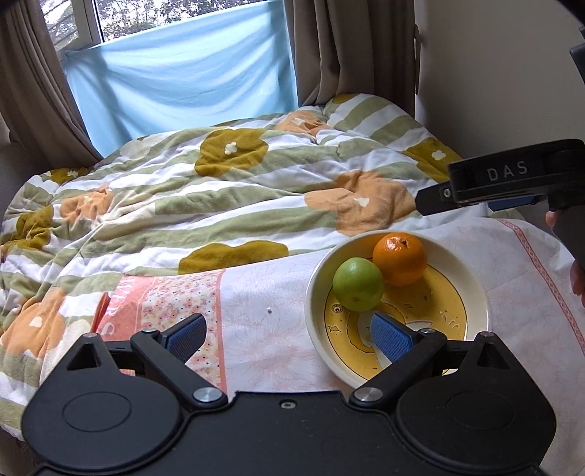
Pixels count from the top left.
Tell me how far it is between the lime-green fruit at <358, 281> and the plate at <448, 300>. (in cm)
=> Around 12 centimeters, point to point.
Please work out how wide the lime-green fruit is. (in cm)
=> Around 5 centimeters across.
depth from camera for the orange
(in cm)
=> Estimated at 27 centimeters.
